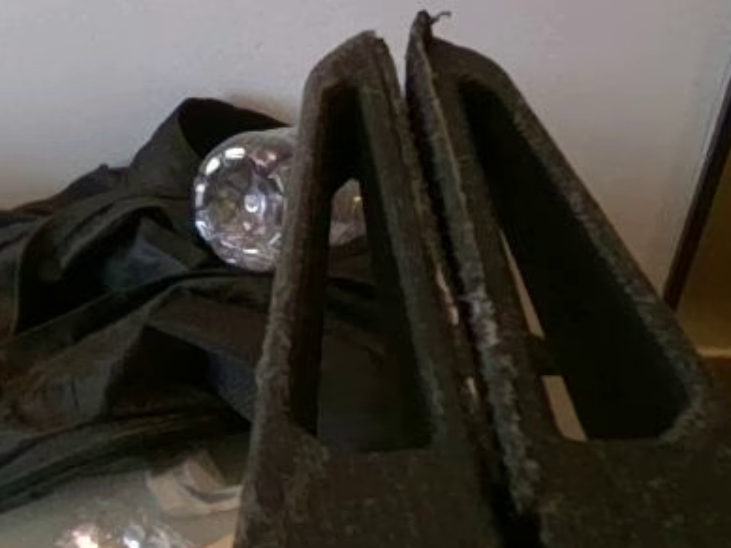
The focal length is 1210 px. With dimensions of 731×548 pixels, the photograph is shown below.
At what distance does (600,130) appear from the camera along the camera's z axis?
0.747 meters

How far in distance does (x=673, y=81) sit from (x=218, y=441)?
1.092ft

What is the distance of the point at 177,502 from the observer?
0.627 metres

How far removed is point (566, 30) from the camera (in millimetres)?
678

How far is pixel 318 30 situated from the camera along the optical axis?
2.199ft

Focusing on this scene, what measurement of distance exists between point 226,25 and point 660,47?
9.63 inches

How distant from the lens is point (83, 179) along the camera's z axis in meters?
0.753

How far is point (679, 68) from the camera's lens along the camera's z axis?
0.708 metres

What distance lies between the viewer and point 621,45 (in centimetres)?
69.1

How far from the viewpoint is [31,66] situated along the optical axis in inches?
27.04

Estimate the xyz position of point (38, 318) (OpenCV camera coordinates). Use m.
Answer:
(-0.179, 0.024, 0.656)

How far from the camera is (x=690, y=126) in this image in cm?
74.9

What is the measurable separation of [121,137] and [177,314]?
0.616 feet

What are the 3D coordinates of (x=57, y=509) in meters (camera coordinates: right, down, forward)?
(-0.158, 0.120, 0.625)

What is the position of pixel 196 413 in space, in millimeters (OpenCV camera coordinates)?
(-83, 67, 598)
